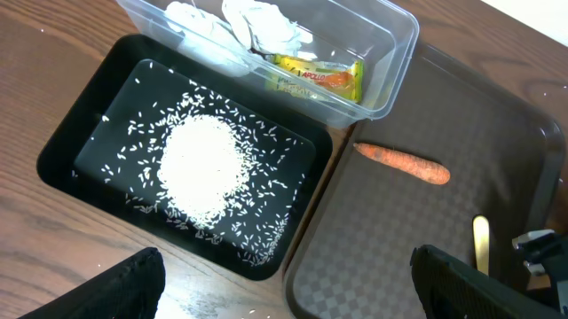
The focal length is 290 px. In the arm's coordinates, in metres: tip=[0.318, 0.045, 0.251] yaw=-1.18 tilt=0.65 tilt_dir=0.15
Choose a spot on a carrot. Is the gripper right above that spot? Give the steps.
Carrot: at (427, 169)
Where the gripper would land: (246, 223)
Gap right in the picture ≈ 0.234 m
Gap up in the picture ≈ 0.070 m
Picture right, in the arm's axes = (cos(yaw), sin(yaw)) = (cos(-1.18), sin(-1.18)) = (0.381, -0.925)
Picture up, in the arm's axes = (-sin(yaw), cos(yaw)) = (0.925, 0.381)
Move = gap right × picture right + gap up × picture up = 0.234 × (0.381, -0.925) + 0.070 × (0.925, 0.381) = (0.154, -0.190) m
New position = tip + move = (0.318, 0.045) + (0.154, -0.190) = (0.472, -0.145) m
Distance to move = √(0.154² + (-0.190)²) = 0.245 m
Lined up (within 0.02 m)? 0.245 ≥ 0.02, so no
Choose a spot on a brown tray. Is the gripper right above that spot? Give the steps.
Brown tray: at (458, 122)
Where the gripper would land: (246, 223)
Gap right in the picture ≈ 0.300 m
Gap up in the picture ≈ 0.143 m
Picture right, in the arm's axes = (cos(yaw), sin(yaw)) = (cos(-1.18), sin(-1.18)) = (0.381, -0.925)
Picture up, in the arm's axes = (-sin(yaw), cos(yaw)) = (0.925, 0.381)
Move = gap right × picture right + gap up × picture up = 0.300 × (0.381, -0.925) + 0.143 × (0.925, 0.381) = (0.247, -0.223) m
New position = tip + move = (0.318, 0.045) + (0.247, -0.223) = (0.565, -0.178) m
Distance to move = √(0.247² + (-0.223)²) = 0.333 m
Lined up (within 0.02 m)? 0.333 ≥ 0.02, so no
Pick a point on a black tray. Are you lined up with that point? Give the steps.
Black tray: at (145, 75)
Where the gripper would land: (246, 223)
Gap right in the picture ≈ -0.129 m
Gap up in the picture ≈ 0.177 m
Picture right, in the arm's axes = (cos(yaw), sin(yaw)) = (cos(-1.18), sin(-1.18)) = (0.381, -0.925)
Picture up, in the arm's axes = (-sin(yaw), cos(yaw)) = (0.925, 0.381)
Move = gap right × picture right + gap up × picture up = -0.129 × (0.381, -0.925) + 0.177 × (0.925, 0.381) = (0.115, 0.187) m
New position = tip + move = (0.318, 0.045) + (0.115, 0.187) = (0.433, 0.232) m
Distance to move = √(0.115² + 0.187²) = 0.220 m
Lined up (within 0.02 m)? 0.220 ≥ 0.02, so no
